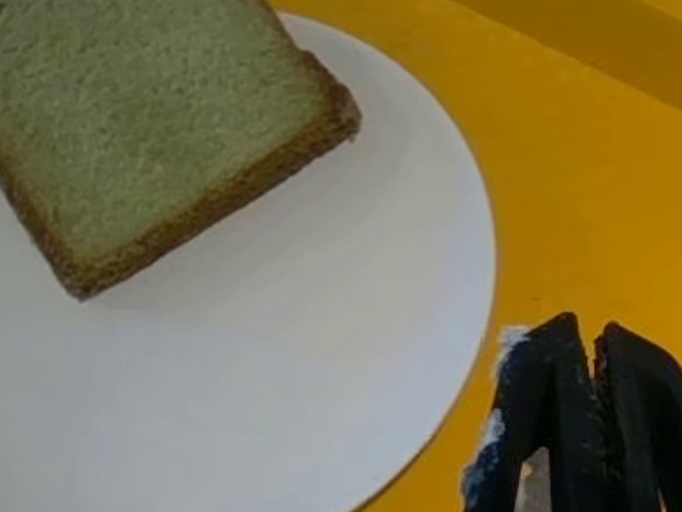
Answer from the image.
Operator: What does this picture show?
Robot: A slice of bread sits on a white plate on a yellow surface, with a black gripper at the lower right.
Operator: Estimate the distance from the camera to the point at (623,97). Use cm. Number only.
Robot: 39.9
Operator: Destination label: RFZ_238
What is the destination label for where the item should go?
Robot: The destination label is RFZ_238.
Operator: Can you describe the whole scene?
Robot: A round white plate takes up much of the left side, with a slice of brown-crusted bread on its upper part. The plate rests on a yellow surface. Black gripper fingers with some white, flaky patches reach in from the lower right.
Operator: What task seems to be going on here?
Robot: The gripper seems to be handling a slice of bread on a plate.
